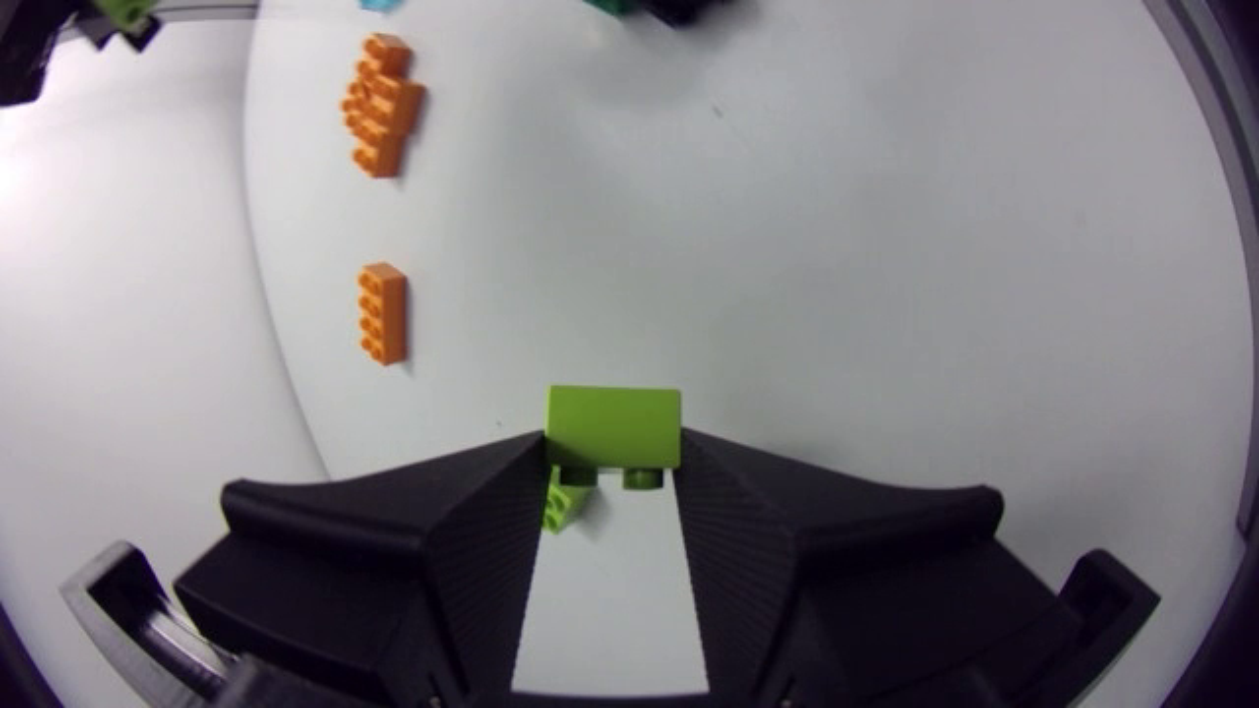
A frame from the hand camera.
In the camera image, which way should you move to go from the small orange plastic brick at 382,282 toward the green brick at 614,425, right or left?
right

Does the green brick at 614,425 fall short of being as close to the camera as the small lime-green plastic brick at 565,498?
no

Sweeping your eyes across the image from right to left, which do you reach first, the green brick at 614,425 or the small orange plastic brick at 382,282?
the green brick

